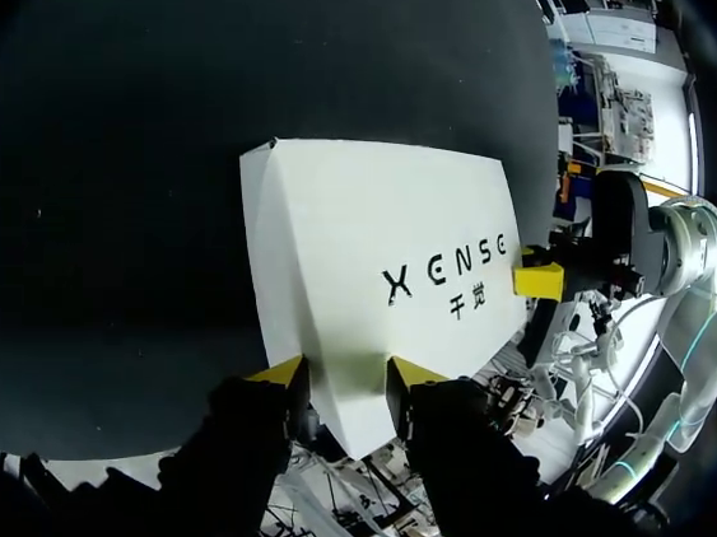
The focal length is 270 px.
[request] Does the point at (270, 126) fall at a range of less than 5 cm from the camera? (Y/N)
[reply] N
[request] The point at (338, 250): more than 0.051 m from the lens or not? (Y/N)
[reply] Y
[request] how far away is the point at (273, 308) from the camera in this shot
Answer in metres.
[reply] About 0.124 m.
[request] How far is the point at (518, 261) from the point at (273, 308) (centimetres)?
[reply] The distance is about 18.9 cm.
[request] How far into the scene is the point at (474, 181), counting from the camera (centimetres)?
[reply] It's roughly 15.8 cm from the lens.
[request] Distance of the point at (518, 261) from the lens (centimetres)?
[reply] Around 19.5 cm.
